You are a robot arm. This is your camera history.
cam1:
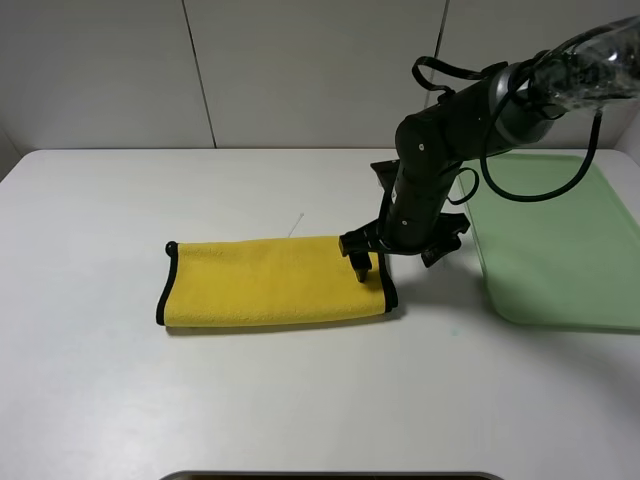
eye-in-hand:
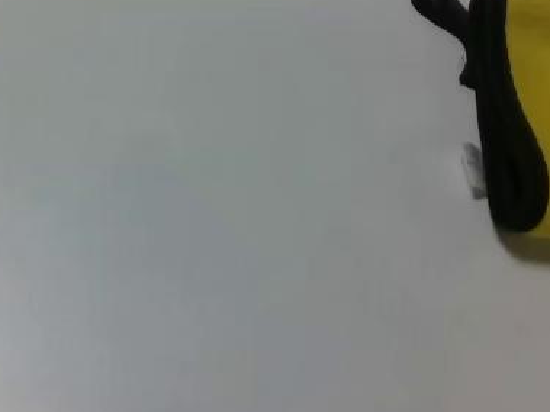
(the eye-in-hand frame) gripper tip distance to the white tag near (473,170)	30.0 cm
